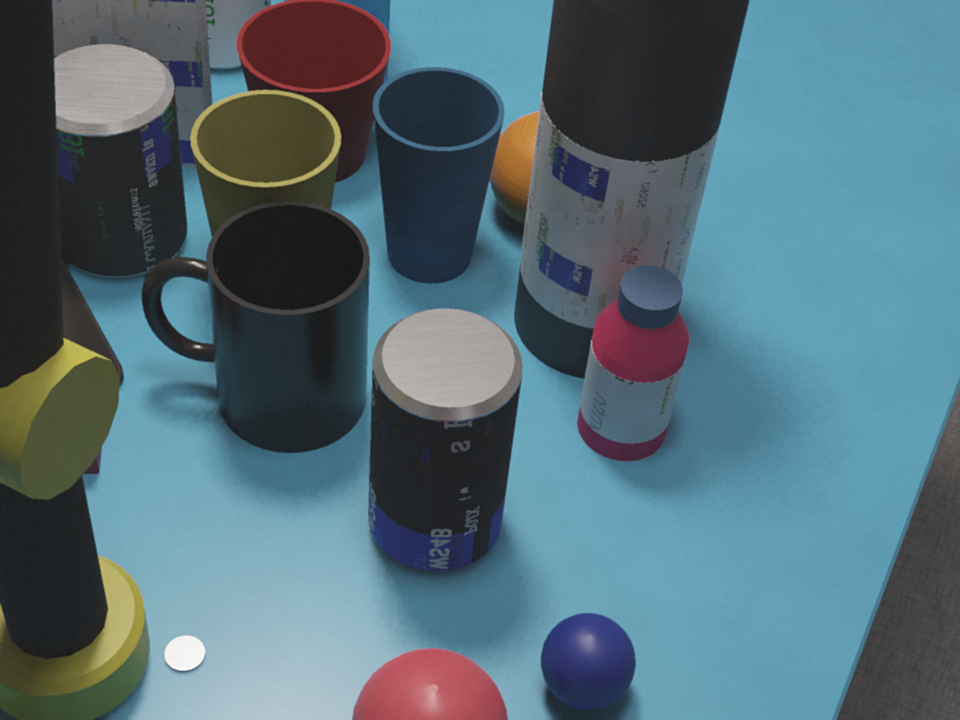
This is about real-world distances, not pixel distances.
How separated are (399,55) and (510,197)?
187 millimetres

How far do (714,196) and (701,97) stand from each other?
24.5 centimetres

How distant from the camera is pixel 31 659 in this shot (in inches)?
26.02

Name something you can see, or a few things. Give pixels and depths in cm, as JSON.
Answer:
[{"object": "can", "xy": [118, 161], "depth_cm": 79.7}]

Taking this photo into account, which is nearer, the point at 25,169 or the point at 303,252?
the point at 25,169

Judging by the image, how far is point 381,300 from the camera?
2.841 feet

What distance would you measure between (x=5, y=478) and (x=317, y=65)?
1.496ft

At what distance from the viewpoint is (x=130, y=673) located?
67.8 centimetres

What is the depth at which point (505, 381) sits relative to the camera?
66.9 centimetres

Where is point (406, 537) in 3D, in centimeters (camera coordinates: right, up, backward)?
(-3.4, -8.3, -72.6)

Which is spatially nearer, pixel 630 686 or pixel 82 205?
pixel 630 686

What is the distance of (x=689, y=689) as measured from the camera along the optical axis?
714 mm

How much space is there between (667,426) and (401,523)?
16.3cm

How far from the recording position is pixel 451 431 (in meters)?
0.663

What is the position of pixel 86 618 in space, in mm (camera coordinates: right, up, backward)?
(-166, -109, -653)

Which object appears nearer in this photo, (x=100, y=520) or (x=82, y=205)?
(x=100, y=520)

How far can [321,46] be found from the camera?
93.2 centimetres

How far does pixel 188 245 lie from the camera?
2.902ft
